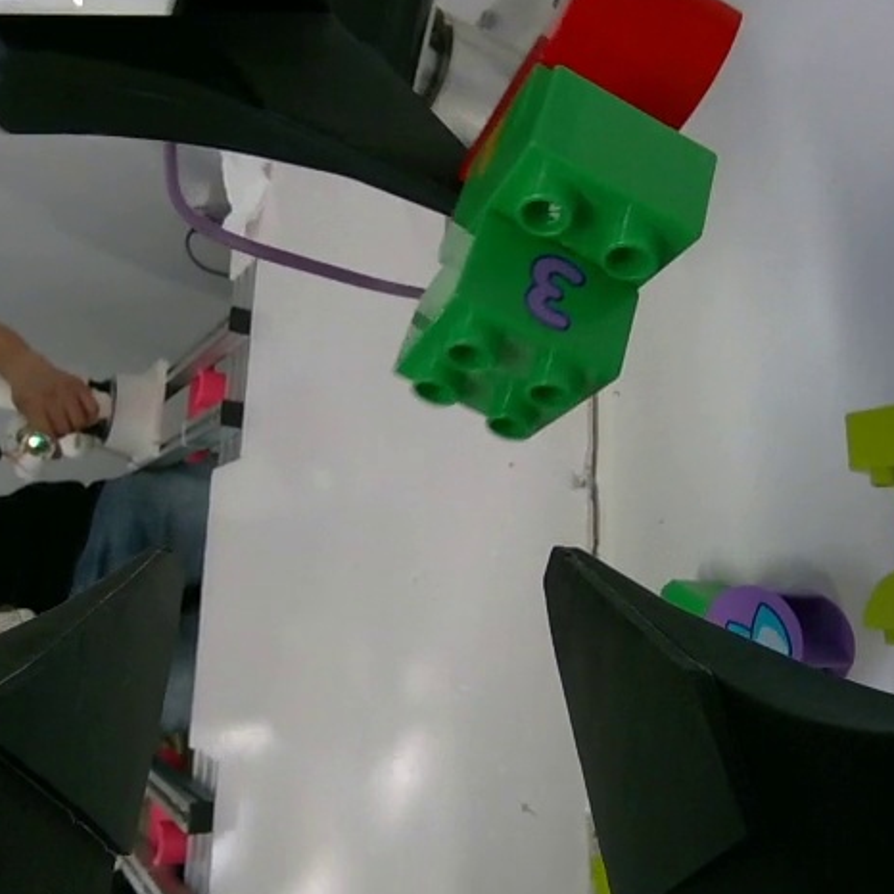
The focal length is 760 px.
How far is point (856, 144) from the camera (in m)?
0.279
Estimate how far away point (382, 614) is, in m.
0.520
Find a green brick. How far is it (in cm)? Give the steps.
Position in the image: (589, 173)
Opposite edges: (562, 245), (637, 111)
Span in pixels = sqrt((637 - 562)^2 + (245 - 111)^2) = 154 px
Physical span: about 2.4 cm
Distance from the camera = focal length * physical span / span in pixels = 760 * 2.4 / 154 = 11.8 cm
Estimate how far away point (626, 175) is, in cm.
11.7
